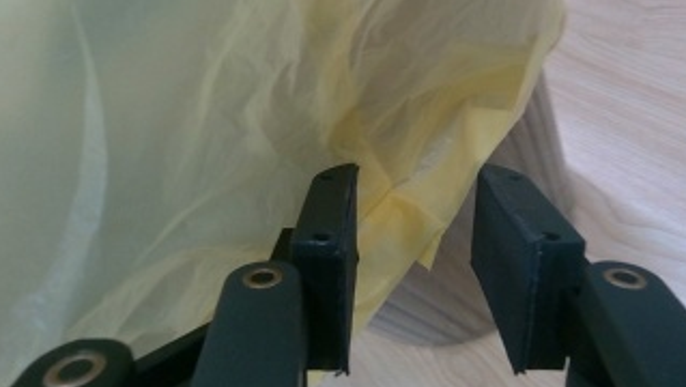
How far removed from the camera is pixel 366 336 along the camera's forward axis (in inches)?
12.21

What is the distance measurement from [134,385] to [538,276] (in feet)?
0.190

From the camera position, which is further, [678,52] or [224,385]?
[678,52]

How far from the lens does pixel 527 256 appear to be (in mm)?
71

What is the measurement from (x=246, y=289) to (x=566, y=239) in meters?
0.049

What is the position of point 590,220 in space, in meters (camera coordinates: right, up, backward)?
(0.143, -0.016, -0.260)

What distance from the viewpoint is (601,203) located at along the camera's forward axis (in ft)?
0.856

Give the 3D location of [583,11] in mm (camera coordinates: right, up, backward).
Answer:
(180, 135, -329)

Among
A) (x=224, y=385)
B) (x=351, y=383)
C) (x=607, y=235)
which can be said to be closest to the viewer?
(x=224, y=385)

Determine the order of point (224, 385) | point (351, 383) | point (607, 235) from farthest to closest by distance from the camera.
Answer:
point (351, 383), point (607, 235), point (224, 385)

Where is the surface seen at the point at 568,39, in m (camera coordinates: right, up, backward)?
(0.165, 0.112, -0.324)

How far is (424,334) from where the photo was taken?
10.86 inches

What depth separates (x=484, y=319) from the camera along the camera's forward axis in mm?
264

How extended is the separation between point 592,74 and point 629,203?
3.93 inches

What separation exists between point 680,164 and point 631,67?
0.078m

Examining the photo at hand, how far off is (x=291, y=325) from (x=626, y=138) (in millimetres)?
277

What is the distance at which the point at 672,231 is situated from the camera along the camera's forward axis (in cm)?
23.3

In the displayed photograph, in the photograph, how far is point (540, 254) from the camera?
0.069 metres

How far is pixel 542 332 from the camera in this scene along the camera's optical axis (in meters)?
0.074

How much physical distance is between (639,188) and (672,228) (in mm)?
29

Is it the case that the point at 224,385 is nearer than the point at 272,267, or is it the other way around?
the point at 224,385

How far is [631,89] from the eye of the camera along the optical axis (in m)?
0.281
